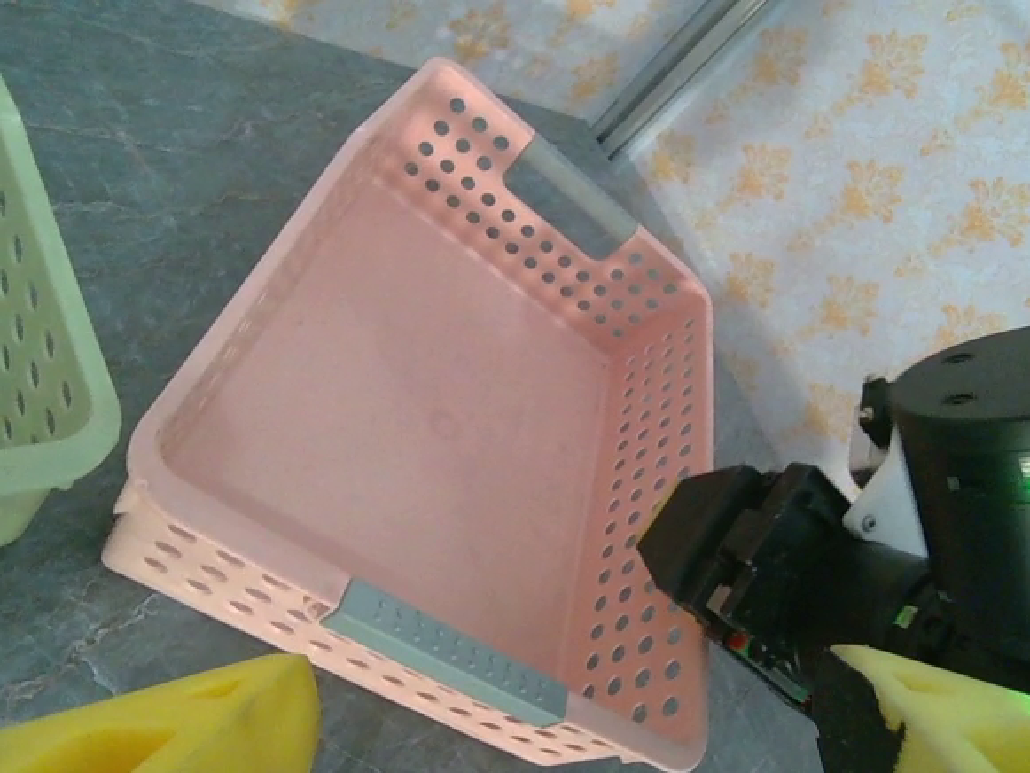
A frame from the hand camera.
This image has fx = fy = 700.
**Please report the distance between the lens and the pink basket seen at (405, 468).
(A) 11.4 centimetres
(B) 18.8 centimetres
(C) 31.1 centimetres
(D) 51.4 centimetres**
C

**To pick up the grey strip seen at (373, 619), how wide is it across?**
1.4 centimetres

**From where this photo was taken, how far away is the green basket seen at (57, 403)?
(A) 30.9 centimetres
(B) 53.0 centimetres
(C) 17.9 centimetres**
C

